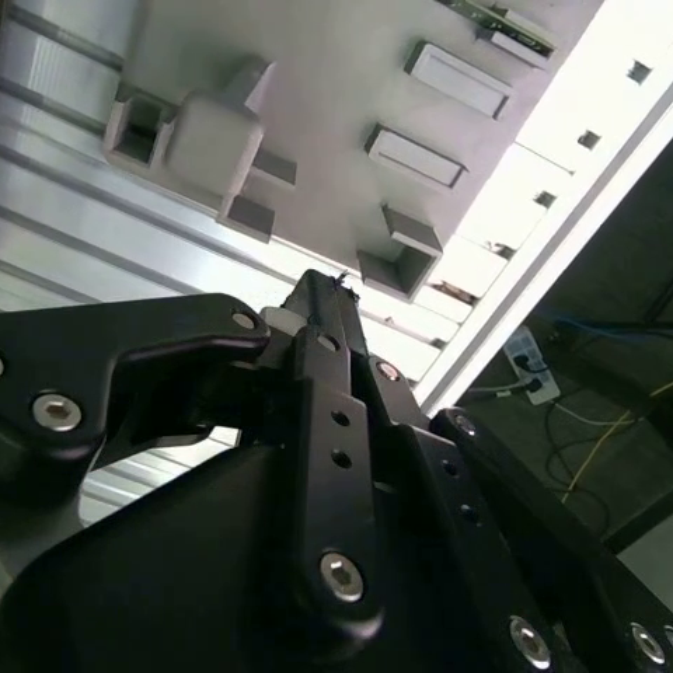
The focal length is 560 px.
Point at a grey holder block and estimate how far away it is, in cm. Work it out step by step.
Pixel: (403, 276)
Edges: (381, 289), (419, 220)
Apparent span = sqrt((419 - 381)**2 + (289 - 220)**2) = 79 px
Real span ~ 4.9 cm
Distance from the camera = focal length * real span / apparent span = 560 * 4.9 / 79 = 34.7 cm
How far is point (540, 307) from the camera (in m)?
1.274
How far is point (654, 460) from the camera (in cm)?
150.7
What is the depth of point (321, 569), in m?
0.064
